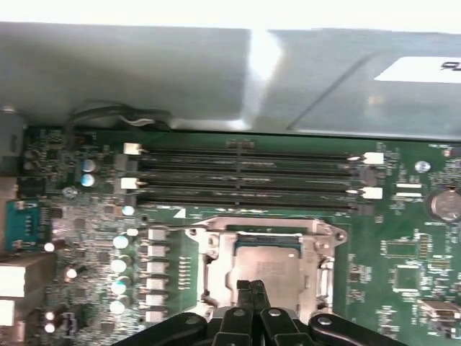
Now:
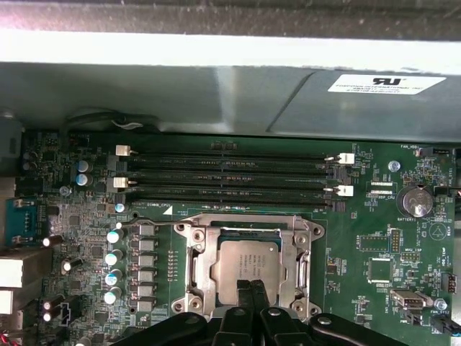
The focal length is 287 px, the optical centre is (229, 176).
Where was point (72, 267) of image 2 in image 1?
[77, 273]
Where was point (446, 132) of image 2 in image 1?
out of view
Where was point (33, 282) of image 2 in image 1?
[35, 290]
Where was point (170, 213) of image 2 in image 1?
[182, 216]
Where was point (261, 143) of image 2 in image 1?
[279, 141]
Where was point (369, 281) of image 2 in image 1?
[395, 290]
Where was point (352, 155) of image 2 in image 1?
[380, 154]
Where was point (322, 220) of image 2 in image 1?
[345, 225]
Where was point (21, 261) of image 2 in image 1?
[23, 268]
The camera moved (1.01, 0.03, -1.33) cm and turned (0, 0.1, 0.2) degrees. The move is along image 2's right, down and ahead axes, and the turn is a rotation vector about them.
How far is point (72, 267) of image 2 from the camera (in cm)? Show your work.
In image 1: (77, 273)
Lens distortion: small
Without the rotation = (77, 273) rotated by (0, -0.1, -0.2) degrees = (77, 274)
Parallax in y = 274 - 267 = 7 px, too small to triangulate
Depth by eye ≈ 18.8 cm
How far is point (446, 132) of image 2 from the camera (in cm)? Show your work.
In image 1: out of view, so can't triangulate
Depth by eye ≈ 16.6 cm
